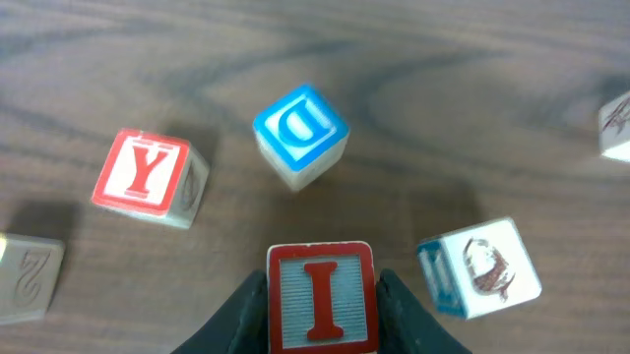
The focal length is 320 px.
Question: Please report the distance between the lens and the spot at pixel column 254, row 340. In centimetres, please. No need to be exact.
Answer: 8 cm

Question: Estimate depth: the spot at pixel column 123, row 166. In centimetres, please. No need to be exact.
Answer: 12 cm

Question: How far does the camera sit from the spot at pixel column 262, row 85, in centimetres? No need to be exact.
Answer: 17 cm

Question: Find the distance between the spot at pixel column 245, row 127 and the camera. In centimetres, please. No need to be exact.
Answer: 16 cm

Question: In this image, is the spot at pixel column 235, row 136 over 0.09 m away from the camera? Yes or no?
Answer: Yes

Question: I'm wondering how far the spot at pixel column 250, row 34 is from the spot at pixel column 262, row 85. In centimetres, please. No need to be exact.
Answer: 3 cm

